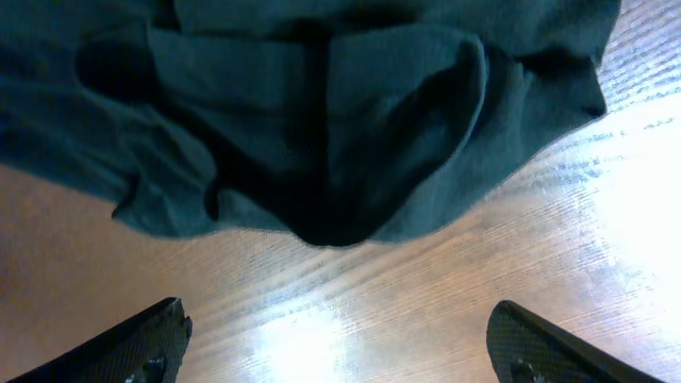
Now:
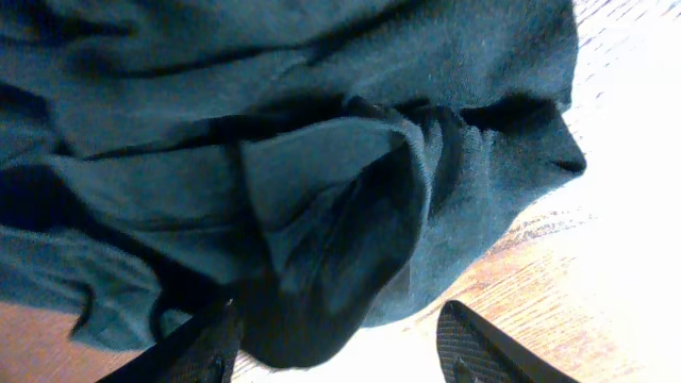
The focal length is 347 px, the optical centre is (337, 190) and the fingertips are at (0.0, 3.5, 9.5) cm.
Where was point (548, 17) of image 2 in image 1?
out of view
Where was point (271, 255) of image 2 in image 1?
[328, 148]
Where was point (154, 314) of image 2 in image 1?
[210, 192]
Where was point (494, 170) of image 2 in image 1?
[526, 109]
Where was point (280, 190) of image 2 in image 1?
[355, 85]
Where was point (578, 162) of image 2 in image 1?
[599, 107]
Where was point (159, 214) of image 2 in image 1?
[235, 97]
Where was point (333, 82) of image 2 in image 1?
[413, 3]
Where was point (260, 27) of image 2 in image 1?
out of view
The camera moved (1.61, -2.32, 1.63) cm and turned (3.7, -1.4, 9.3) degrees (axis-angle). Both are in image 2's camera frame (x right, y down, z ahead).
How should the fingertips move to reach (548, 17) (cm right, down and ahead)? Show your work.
Same point in image 1: out of view, so can't triangulate
Estimated depth ~ 8.7 cm
Right of the camera = (x - centre x) * depth / focal length = (548 - 337) * 8.7 / 347 = 5.3 cm
Down from the camera = (y - centre y) * depth / focal length = (17 - 190) * 8.7 / 347 = -4.3 cm
Offset = (right, down, depth) - fingertips = (5.3, -4.3, 8.7) - (0.0, 3.5, 9.5) = (5.3, -7.8, -0.8) cm
Between the fingers? no
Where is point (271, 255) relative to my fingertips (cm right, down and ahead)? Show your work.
Same point in image 1: (328, 148)
Lens distortion: small
Corrected for the turn = (328, 148) rotated by (-3.7, 1.4, -9.3) degrees = (332, 172)
Parallax in y = 172 - 255 = -83 px
Pixels from centre = 172 - 190 = -18 px
Depth = (focal length * move down - pixels from centre * move ahead) / parallax = (347 * (-2.32) - (-18) * 1.63) / (-83) = (-805.04 - (-29.34)) / (-83) = -775.7 / (-83) = 9.3 cm
Right of the camera = (x - centre x) * depth / focal length = (271 - 337) * 9.3 / 347 = -1.8 cm
Down from the camera = (y - centre y) * depth / focal length = (255 - 190) * 9.3 / 347 = 1.7 cm
Offset = (right, down, depth) - fingertips = (-1.8, 1.7, 9.3) - (0.0, 3.5, 9.5) = (-1.8, -1.8, -0.2) cm
Between the fingers? maybe
